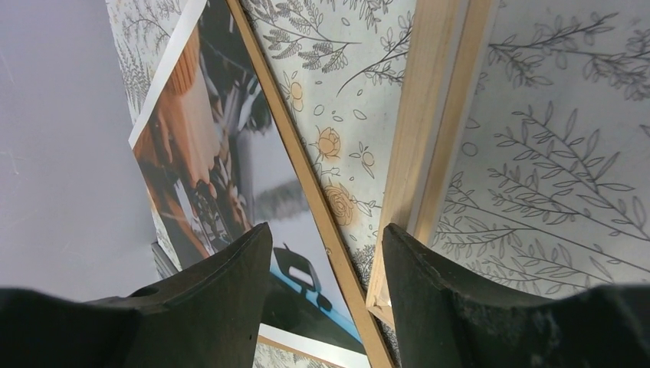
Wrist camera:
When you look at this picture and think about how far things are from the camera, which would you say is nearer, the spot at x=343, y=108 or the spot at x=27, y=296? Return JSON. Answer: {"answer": "spot at x=27, y=296"}
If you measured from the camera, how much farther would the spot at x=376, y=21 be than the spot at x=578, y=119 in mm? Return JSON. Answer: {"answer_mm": 40}
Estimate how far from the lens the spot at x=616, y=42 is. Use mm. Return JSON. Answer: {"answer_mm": 93}
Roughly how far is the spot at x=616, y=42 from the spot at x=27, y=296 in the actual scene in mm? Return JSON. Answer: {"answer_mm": 138}
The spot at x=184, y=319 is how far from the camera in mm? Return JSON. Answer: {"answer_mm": 61}
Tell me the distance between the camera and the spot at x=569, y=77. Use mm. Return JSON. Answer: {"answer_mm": 103}
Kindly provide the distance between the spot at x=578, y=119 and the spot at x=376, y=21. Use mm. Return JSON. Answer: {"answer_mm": 88}
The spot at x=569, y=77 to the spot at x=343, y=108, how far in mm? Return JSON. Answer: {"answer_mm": 100}
